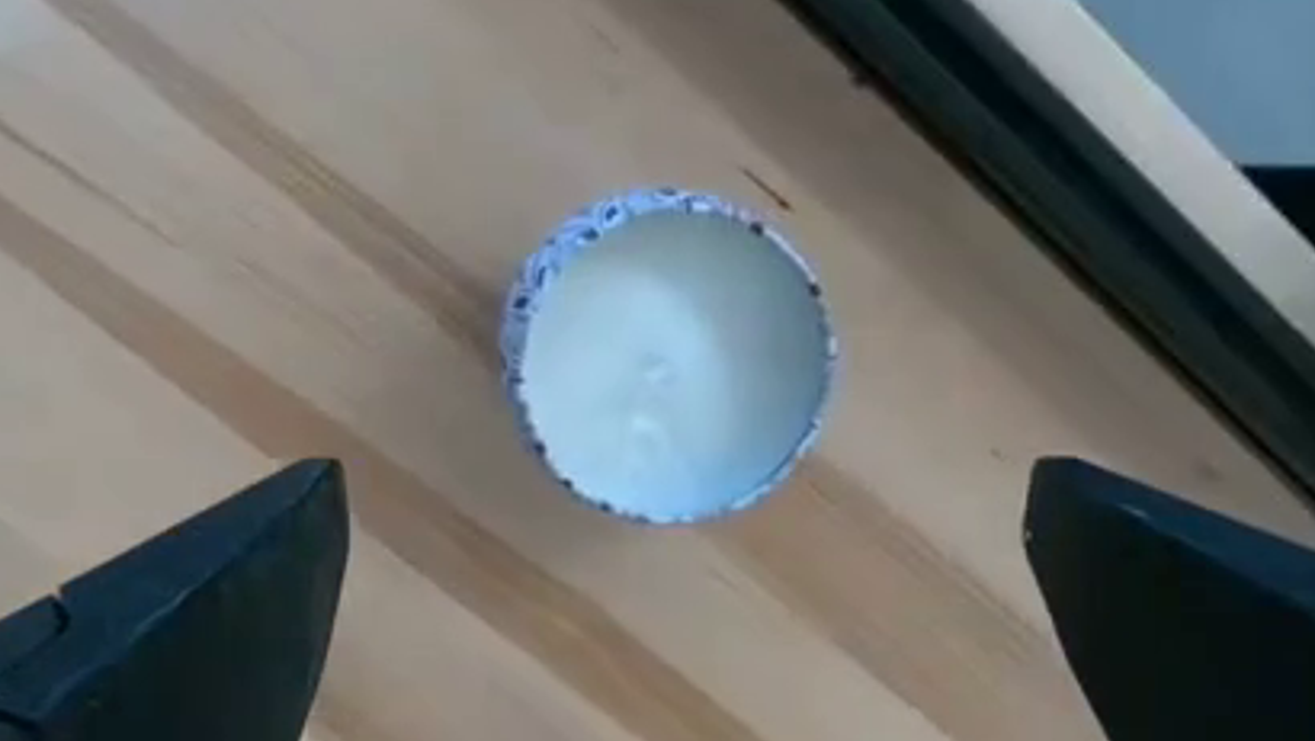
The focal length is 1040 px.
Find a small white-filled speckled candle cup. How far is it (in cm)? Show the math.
Pixel: (668, 357)
Edge pixels: (618, 198), (723, 514)
Apparent size = sqrt((723 - 618)**2 + (514 - 198)**2) = 333 px
Real size ~ 6.1 cm
Depth = focal length * real size / apparent size = 1040 * 6.1 / 333 = 19.1 cm
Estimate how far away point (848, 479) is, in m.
0.230
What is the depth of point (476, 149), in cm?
21.1
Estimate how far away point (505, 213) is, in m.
0.213
